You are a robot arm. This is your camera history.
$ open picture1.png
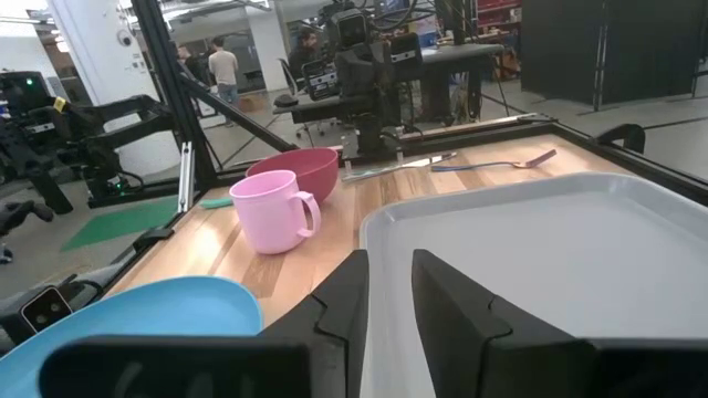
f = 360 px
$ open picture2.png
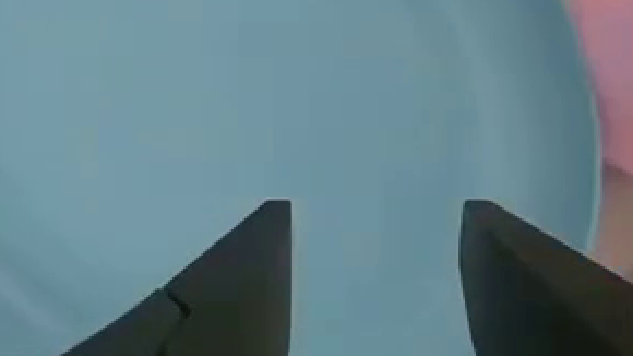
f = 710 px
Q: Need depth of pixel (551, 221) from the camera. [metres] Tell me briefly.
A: Along the camera's viewing axis, pixel (551, 221) is 0.248 metres out.
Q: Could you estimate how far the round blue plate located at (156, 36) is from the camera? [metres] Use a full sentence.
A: Looking through the camera, the round blue plate located at (156, 36) is about 0.231 metres away.
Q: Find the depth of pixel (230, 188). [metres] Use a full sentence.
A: The estimated depth of pixel (230, 188) from the camera is 0.227 metres.
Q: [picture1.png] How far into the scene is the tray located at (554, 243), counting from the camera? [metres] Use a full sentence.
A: From where the picture was taken, the tray located at (554, 243) is about 0.383 metres away.
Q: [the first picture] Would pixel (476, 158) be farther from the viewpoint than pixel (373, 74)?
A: Yes.
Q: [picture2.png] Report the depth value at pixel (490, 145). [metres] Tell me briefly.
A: From the lens, pixel (490, 145) is about 0.267 metres away.
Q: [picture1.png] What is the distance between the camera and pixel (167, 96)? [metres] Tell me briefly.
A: Judging by eye, pixel (167, 96) is 0.691 metres from the camera.
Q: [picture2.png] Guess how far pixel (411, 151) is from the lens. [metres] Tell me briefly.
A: The distance from the camera to pixel (411, 151) is 0.255 metres.
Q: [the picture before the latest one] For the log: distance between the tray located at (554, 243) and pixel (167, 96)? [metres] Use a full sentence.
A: The vector from the tray located at (554, 243) to pixel (167, 96) has a length of 0.698 metres.
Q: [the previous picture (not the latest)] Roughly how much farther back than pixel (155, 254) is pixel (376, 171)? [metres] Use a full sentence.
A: The front-to-back separation from pixel (155, 254) back to pixel (376, 171) is 0.147 metres.
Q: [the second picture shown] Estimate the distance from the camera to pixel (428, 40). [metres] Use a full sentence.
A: The estimated depth of pixel (428, 40) from the camera is 0.271 metres.
